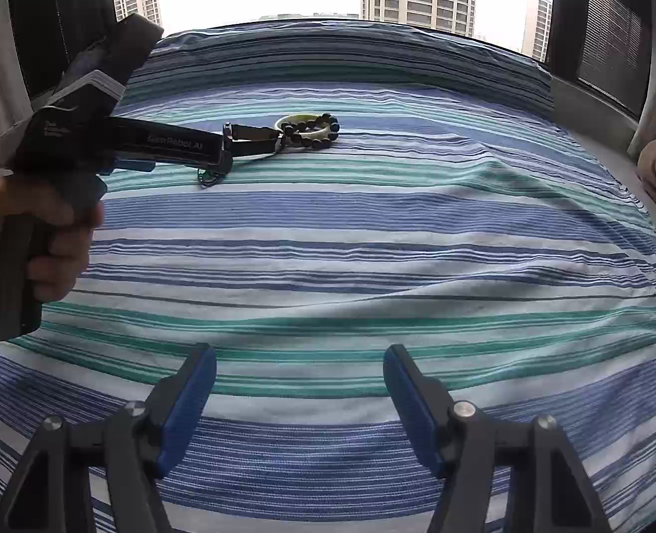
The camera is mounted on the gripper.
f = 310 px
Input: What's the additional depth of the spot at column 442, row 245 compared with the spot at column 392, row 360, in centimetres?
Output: 12.1 cm
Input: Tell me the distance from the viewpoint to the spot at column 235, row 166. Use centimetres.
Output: 30.7 cm
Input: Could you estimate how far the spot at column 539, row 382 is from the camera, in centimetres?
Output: 15.2 cm
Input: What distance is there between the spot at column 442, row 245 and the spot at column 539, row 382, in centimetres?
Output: 12.9 cm
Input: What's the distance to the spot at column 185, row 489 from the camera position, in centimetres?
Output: 10.9 cm
